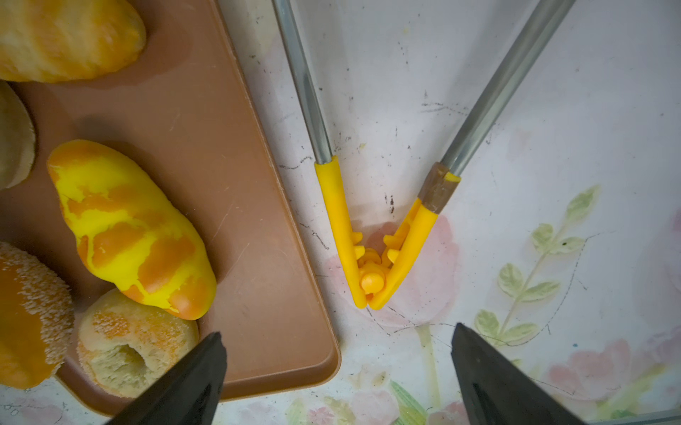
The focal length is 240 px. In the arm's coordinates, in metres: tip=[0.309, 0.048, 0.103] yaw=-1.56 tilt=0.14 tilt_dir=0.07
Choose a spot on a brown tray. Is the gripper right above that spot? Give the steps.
Brown tray: pixel (171, 111)
Where the gripper would land: (339, 259)
Gap right in the picture ≈ -0.105 m
Gap up in the picture ≈ 0.083 m
Picture right, in the arm's axes = (cos(yaw), sin(yaw)) = (cos(-1.56), sin(-1.56)) = (0.011, -1.000)
Picture up, in the arm's axes = (-sin(yaw), cos(yaw)) = (1.000, 0.011)
Move = gap right × picture right + gap up × picture up = -0.105 × (0.011, -1.000) + 0.083 × (1.000, 0.011) = (0.082, 0.106) m
Goal = tip + move = (0.309, 0.048) + (0.082, 0.106) = (0.391, 0.154) m
Length of the move = √(0.082² + 0.106²) = 0.134 m
Lined up (within 0.02 m)? 0.134 ≥ 0.02, so no
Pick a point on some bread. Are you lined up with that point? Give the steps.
Bread: pixel (65, 40)
Where the gripper would land: (339, 259)
Gap right in the picture ≈ -0.126 m
Gap up in the picture ≈ 0.110 m
Picture right, in the arm's axes = (cos(yaw), sin(yaw)) = (cos(-1.56), sin(-1.56)) = (0.011, -1.000)
Picture up, in the arm's axes = (-sin(yaw), cos(yaw)) = (1.000, 0.011)
Move = gap right × picture right + gap up × picture up = -0.126 × (0.011, -1.000) + 0.110 × (1.000, 0.011) = (0.109, 0.127) m
Goal = tip + move = (0.309, 0.048) + (0.109, 0.127) = (0.418, 0.175) m
Length of the move = √(0.109² + 0.127²) = 0.167 m
Lined up (within 0.02 m)? 0.167 ≥ 0.02, so no
